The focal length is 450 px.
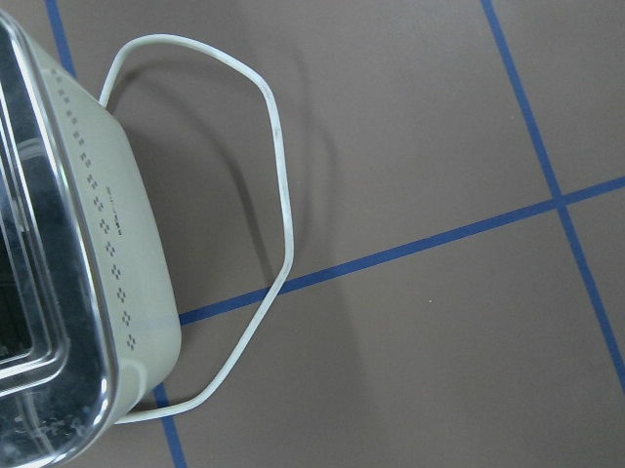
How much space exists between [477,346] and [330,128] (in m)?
0.241

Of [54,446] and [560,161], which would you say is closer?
[54,446]

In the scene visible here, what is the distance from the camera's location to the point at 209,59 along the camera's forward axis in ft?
1.373

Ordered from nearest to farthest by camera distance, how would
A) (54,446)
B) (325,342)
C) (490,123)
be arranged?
(54,446)
(325,342)
(490,123)

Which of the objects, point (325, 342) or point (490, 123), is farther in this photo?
point (490, 123)

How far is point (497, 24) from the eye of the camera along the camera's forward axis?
44.3 centimetres

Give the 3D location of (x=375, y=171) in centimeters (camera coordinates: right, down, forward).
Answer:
(5.8, -6.0, 42.0)

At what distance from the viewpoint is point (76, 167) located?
0.790 feet

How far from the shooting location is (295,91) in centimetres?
42.2

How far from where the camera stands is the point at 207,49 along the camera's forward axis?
1.221 ft

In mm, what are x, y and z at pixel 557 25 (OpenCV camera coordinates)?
(242, -209, 447)

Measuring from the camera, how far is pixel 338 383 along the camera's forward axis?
0.399 meters

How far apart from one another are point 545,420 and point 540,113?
0.287 meters

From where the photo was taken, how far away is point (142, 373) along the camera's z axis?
268mm

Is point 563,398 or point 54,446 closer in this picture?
point 54,446

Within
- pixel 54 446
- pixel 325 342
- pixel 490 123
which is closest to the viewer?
pixel 54 446

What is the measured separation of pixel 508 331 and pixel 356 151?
0.708 feet

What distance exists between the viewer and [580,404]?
1.352 ft

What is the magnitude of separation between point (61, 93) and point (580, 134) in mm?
442

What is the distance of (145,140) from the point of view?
408 mm

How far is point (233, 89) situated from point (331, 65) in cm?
9.4

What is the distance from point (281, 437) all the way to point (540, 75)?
0.417 meters

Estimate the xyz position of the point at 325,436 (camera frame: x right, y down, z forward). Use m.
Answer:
(0.011, 0.175, 0.394)
